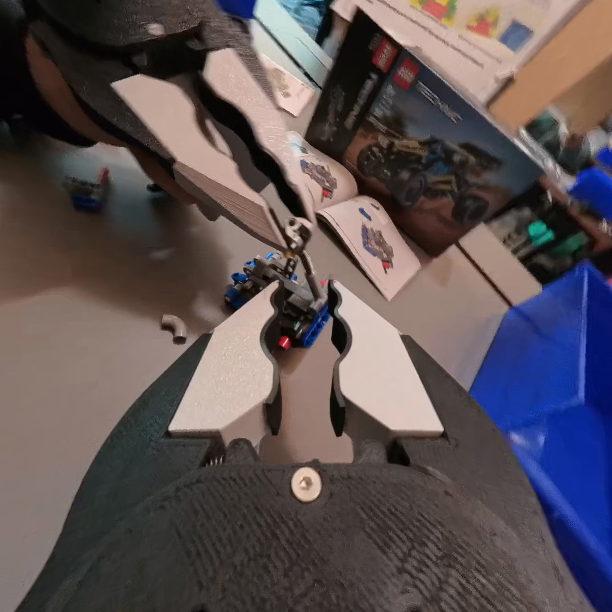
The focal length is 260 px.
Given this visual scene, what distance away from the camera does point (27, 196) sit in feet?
0.568

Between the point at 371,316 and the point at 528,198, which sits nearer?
the point at 371,316

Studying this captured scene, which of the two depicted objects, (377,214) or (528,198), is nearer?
(377,214)

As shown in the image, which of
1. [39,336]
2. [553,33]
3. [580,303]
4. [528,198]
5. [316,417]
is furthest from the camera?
[528,198]

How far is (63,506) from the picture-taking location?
0.116 meters

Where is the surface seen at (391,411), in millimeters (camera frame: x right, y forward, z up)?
(23, 67, -28)

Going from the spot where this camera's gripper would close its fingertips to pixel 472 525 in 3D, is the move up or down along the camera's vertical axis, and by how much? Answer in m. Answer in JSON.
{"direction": "down", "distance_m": 0.053}

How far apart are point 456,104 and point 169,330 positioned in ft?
1.127

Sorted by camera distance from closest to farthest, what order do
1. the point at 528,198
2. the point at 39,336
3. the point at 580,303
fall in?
the point at 39,336 → the point at 580,303 → the point at 528,198

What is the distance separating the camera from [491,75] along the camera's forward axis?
1.059 feet

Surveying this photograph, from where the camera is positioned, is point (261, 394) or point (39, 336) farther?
point (39, 336)

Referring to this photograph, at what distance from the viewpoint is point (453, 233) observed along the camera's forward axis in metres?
0.334

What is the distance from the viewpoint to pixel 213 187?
0.123m

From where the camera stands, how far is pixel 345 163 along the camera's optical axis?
0.353 metres

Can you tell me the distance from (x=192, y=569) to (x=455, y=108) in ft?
1.228

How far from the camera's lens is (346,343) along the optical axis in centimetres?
9.1

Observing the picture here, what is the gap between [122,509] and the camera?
0.049m

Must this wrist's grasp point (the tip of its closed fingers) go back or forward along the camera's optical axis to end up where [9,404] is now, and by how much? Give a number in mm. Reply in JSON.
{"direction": "back", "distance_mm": 29}

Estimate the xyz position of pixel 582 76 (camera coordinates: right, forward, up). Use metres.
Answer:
(0.313, 0.291, 0.260)

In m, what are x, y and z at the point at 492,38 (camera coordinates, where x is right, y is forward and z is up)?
(0.232, 0.319, 0.332)

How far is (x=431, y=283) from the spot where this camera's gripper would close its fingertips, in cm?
24.8

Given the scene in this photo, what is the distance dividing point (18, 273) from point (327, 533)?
21.0cm

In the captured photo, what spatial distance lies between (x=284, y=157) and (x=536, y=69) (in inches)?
15.26

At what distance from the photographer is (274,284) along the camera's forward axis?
124 mm

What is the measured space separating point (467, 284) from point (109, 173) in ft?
1.438

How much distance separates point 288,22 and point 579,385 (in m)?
0.896

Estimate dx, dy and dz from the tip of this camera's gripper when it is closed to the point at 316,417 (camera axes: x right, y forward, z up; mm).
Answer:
(7, 34, -95)
